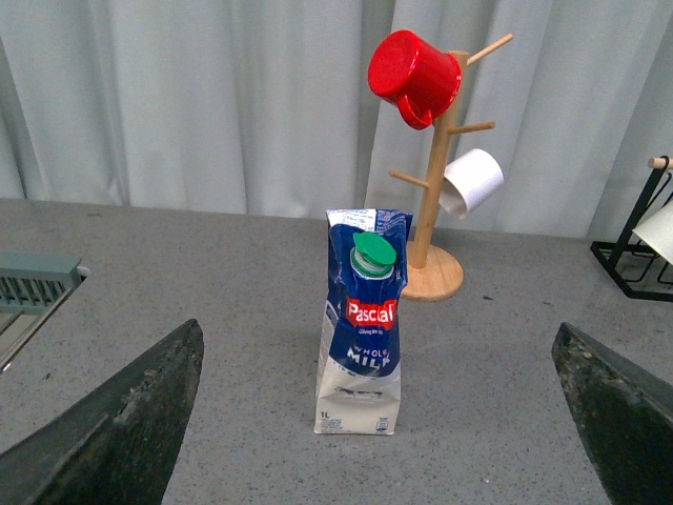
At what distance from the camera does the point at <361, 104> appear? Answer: About 62.3 centimetres
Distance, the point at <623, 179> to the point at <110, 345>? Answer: About 78.6 centimetres
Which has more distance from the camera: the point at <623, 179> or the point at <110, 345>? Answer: The point at <623, 179>
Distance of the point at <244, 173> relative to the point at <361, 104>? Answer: About 22.0 centimetres
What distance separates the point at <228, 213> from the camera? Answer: About 72.3 centimetres
